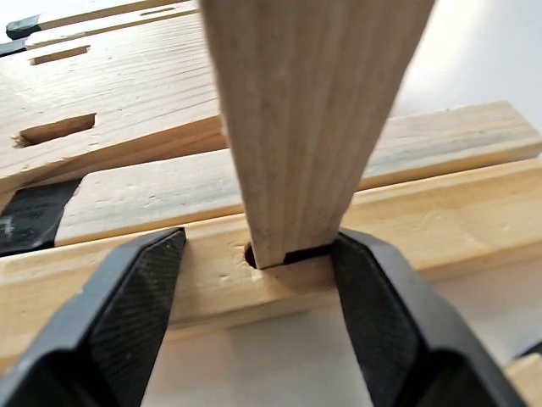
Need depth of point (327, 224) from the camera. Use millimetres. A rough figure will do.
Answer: 73
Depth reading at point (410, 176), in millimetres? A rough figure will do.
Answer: 111
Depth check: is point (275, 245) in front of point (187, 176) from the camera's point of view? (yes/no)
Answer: yes
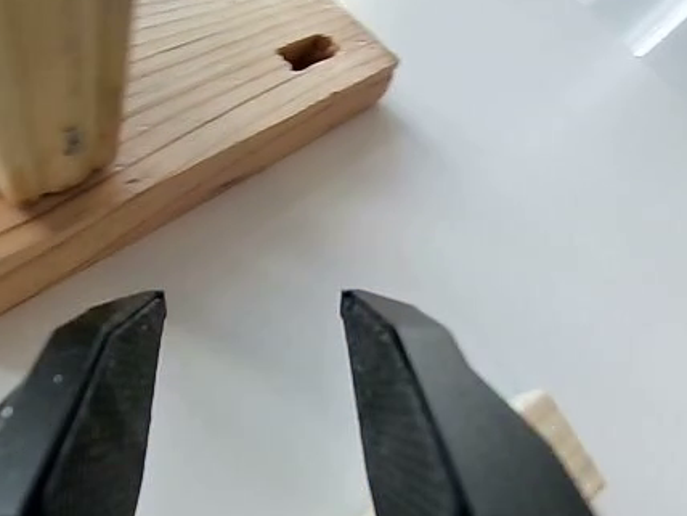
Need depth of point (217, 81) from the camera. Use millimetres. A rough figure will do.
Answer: 184
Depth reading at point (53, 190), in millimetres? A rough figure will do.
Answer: 130
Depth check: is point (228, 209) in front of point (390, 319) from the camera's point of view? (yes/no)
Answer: no
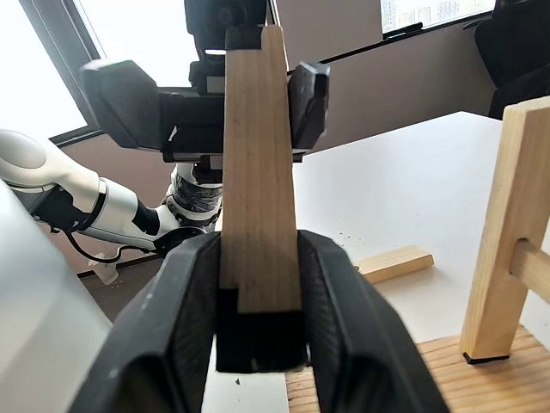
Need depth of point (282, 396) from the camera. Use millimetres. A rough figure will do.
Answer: 278
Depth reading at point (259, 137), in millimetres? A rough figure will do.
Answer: 109
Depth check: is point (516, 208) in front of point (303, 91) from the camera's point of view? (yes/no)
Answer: no
